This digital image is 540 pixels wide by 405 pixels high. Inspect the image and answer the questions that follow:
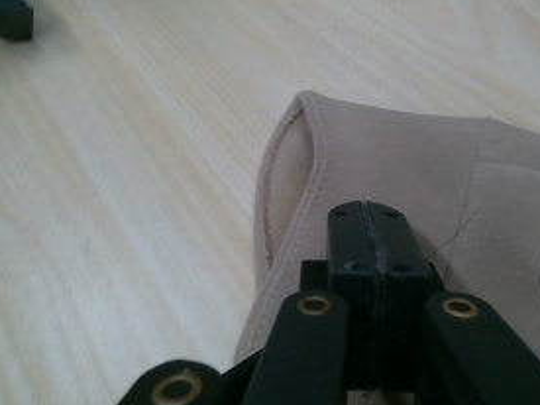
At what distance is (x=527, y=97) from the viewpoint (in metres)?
0.126

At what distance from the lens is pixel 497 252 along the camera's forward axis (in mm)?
91

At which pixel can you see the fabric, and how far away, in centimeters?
(535, 193), 9.2 centimeters

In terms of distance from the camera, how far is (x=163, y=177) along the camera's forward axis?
0.141 m

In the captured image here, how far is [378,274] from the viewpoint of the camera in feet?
0.242

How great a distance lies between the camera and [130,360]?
11.8 cm

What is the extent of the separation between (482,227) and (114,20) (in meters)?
0.159

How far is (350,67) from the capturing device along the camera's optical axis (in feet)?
0.475

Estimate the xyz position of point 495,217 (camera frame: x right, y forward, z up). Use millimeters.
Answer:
(53, 94, -3)

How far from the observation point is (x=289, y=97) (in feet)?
0.475

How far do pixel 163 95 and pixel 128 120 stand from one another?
0.015m

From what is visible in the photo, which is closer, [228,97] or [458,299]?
[458,299]

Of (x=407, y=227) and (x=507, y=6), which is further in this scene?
(x=507, y=6)

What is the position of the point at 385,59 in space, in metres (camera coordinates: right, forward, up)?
(0.040, 0.143, 0.049)

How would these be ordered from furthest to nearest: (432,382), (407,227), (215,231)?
(215,231) > (407,227) > (432,382)

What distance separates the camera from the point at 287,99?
0.474 ft

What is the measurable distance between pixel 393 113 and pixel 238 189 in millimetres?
53

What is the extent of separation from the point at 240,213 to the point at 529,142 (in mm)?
81
